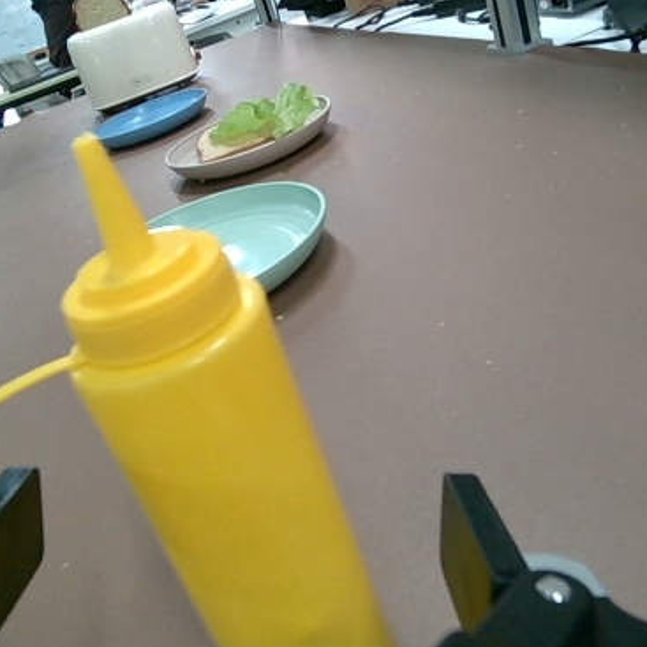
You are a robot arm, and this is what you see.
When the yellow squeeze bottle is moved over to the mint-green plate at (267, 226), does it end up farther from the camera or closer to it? farther
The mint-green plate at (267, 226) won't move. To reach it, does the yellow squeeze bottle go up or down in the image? up
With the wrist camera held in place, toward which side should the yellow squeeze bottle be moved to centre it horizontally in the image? right
